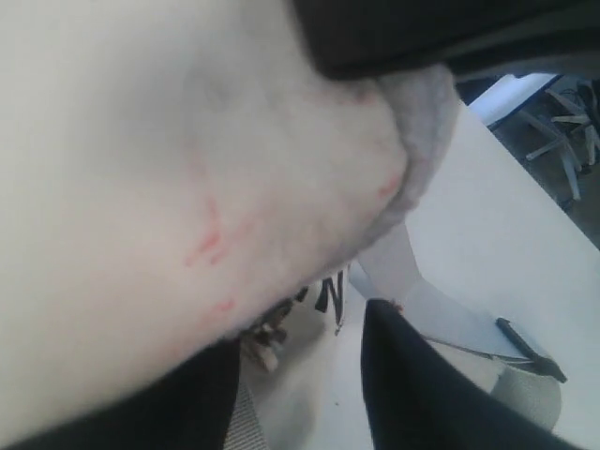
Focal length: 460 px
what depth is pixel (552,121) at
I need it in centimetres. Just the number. 300
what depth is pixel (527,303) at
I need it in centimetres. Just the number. 36
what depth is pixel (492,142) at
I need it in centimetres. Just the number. 49
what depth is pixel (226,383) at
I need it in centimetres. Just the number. 10
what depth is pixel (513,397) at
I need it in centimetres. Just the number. 29
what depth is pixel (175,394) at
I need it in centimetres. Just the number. 7
